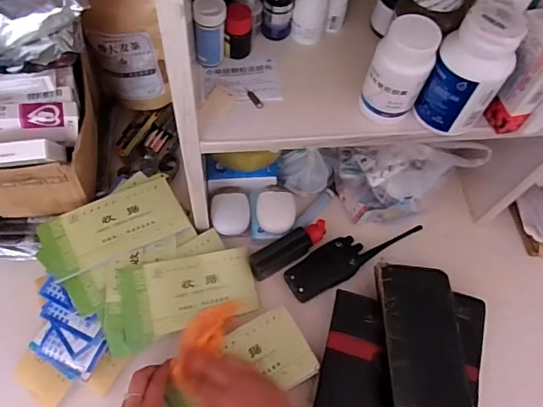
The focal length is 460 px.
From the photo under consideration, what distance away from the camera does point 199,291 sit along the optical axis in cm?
58.5

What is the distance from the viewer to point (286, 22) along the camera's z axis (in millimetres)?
487

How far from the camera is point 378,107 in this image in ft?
1.446

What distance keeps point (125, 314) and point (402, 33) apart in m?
0.422

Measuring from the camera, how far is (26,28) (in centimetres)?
43.3

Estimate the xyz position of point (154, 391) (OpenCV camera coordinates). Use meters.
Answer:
(-0.130, 0.207, 0.506)

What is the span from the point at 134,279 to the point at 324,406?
0.878ft

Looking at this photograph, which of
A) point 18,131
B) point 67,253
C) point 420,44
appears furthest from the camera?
point 67,253

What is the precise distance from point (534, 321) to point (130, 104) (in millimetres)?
712

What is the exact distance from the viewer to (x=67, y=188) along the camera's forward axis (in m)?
0.559

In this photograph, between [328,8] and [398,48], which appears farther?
[328,8]

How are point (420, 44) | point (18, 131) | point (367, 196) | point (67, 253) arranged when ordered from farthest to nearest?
point (367, 196), point (67, 253), point (18, 131), point (420, 44)

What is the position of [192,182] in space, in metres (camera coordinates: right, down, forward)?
(-0.089, -0.024, 0.501)

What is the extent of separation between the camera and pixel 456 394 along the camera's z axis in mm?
559

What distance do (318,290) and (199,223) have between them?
18.3 cm

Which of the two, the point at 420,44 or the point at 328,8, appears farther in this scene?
the point at 328,8

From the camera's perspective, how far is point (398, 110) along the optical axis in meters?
0.439

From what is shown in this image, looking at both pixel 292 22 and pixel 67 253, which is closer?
pixel 292 22

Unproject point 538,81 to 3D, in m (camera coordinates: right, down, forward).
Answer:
(0.227, -0.105, 0.402)

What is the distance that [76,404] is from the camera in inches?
21.18

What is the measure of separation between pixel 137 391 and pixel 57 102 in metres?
0.328

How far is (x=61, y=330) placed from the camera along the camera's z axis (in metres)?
0.543

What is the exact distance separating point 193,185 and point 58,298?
0.742ft
